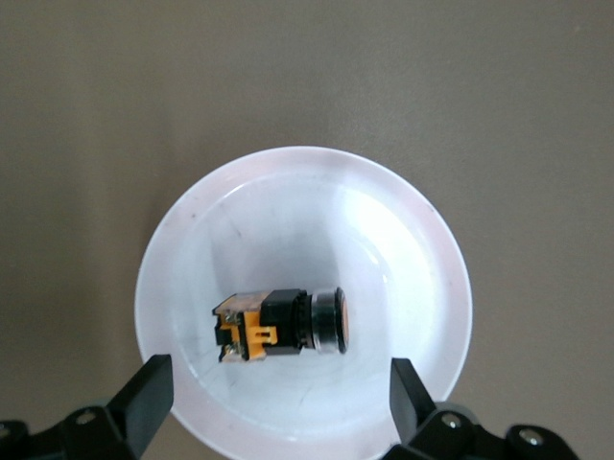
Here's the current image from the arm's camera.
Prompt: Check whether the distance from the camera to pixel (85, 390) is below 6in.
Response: No

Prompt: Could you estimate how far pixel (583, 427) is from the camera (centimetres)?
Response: The camera is 22.4cm from pixel (583, 427).

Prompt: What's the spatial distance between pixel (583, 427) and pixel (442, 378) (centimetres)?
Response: ~10.0cm

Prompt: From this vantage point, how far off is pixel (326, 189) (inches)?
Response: It's roughly 8.3in from the lens.

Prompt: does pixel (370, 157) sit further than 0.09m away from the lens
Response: Yes

